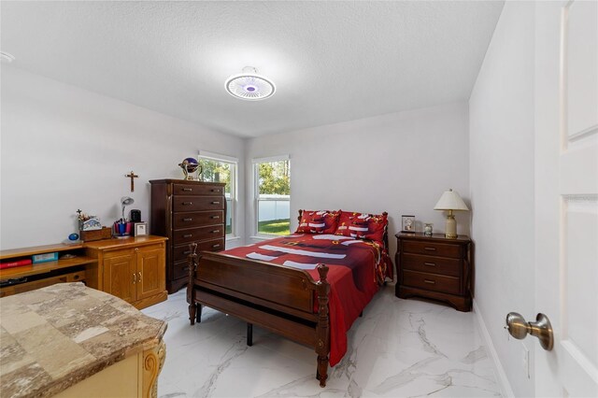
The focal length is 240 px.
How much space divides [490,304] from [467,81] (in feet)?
7.24

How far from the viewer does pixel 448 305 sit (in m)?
2.78

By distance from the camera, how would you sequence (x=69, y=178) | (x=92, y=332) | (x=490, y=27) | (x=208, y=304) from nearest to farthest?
1. (x=92, y=332)
2. (x=490, y=27)
3. (x=208, y=304)
4. (x=69, y=178)

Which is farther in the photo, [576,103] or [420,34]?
[420,34]

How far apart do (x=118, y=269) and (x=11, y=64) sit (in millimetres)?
2197

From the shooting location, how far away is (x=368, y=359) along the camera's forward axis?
189cm

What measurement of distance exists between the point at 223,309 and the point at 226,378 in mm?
578

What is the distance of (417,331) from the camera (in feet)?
7.44

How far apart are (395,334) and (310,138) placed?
10.3 ft

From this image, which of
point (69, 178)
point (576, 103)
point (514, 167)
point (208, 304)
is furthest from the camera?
point (69, 178)

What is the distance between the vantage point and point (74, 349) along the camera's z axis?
662 mm

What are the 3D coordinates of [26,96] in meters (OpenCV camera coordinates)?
(-2.72, -1.02, 2.40)

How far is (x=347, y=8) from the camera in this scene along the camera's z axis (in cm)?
160

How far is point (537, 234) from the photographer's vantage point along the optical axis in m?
0.62

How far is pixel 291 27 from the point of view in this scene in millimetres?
1774

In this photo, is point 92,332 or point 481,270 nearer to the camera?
point 92,332

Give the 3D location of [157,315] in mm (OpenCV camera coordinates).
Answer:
(-1500, 1233, 2547)

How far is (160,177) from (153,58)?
1.81 metres

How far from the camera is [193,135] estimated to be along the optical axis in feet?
13.0

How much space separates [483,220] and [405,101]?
1722 millimetres

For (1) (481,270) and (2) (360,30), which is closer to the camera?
(2) (360,30)

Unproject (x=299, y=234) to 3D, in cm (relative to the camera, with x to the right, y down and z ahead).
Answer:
(1, 55, 375)

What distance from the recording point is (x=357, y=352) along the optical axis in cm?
197
